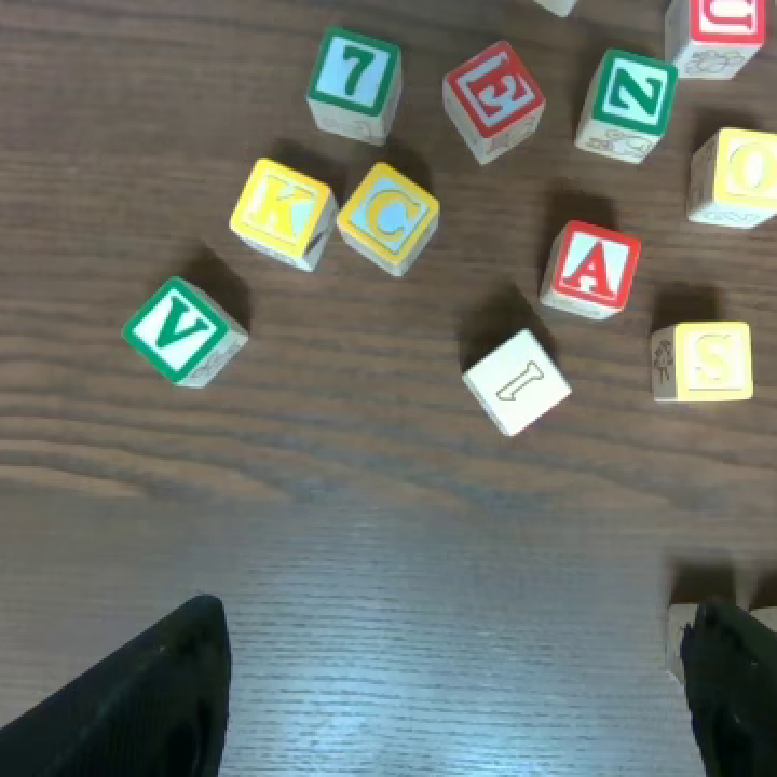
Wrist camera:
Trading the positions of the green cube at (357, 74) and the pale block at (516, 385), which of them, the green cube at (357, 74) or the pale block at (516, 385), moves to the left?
the pale block

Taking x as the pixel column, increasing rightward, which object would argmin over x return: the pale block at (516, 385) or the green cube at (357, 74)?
the green cube

